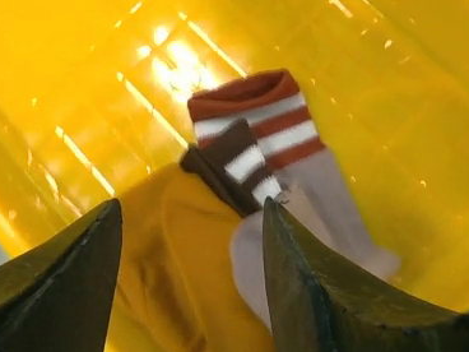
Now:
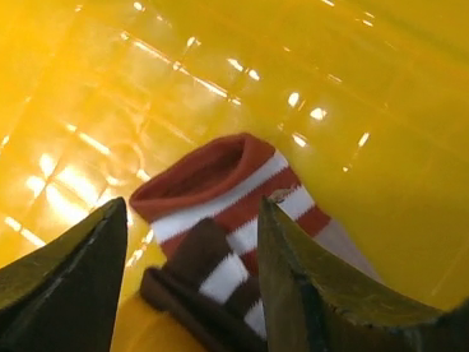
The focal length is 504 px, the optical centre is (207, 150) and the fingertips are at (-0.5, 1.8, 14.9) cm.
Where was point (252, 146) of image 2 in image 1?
[285, 82]
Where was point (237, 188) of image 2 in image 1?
[268, 108]
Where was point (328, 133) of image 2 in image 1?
[338, 89]
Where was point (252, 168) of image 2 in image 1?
[282, 96]
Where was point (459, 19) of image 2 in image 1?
[442, 29]
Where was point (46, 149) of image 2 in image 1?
[131, 54]
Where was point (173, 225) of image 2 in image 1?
[215, 123]
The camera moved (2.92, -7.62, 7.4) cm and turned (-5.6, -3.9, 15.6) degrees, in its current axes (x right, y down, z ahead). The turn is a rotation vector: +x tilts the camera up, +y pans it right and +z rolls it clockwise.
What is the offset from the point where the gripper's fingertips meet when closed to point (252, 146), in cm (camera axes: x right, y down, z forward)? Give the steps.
Same point in image 1: (285, 82)
Lens distortion: small
Without the rotation = (285, 82) rotated by (5.6, 3.9, -15.6) degrees = (293, 7)
Parallax in y = 7 - 146 = -139 px
Pixels from centre = 7 - 150 = -143 px
Depth = (focal length * move down - pixels from centre * move ahead) / parallax = (504 * (-7.62) - (-143) * 7.4) / (-139) = (-3840.48 - (-1058.2)) / (-139) = -2782.28 / (-139) = 20.0 cm
Right of the camera = (x - centre x) * depth / focal length = (252 - 207) * 20.0 / 504 = 1.8 cm
Down from the camera = (y - centre y) * depth / focal length = (146 - 150) * 20.0 / 504 = -0.2 cm
Offset = (right, down, depth) - fingertips = (1.8, -0.2, 20.0) - (-0.5, 1.8, 14.9) = (2.3, -2.0, 5.1) cm
Between the fingers? no
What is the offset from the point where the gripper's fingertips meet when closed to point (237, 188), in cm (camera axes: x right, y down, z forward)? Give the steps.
Same point in image 1: (268, 108)
Lens distortion: small
Without the rotation = (268, 108) rotated by (5.6, 3.9, -15.6) degrees = (283, 38)
Parallax in y = 38 - 188 = -150 px
Pixels from centre = 38 - 150 = -112 px
Depth = (focal length * move down - pixels from centre * move ahead) / parallax = (504 * (-7.62) - (-112) * 7.4) / (-150) = (-3840.48 - (-828.8)) / (-150) = -3011.68 / (-150) = 20.1 cm
Right of the camera = (x - centre x) * depth / focal length = (237 - 207) * 20.1 / 504 = 1.2 cm
Down from the camera = (y - centre y) * depth / focal length = (188 - 150) * 20.1 / 504 = 1.5 cm
Offset = (right, down, depth) - fingertips = (1.2, 1.5, 20.1) - (-0.5, 1.8, 14.9) = (1.7, -0.3, 5.2) cm
Between the fingers? no
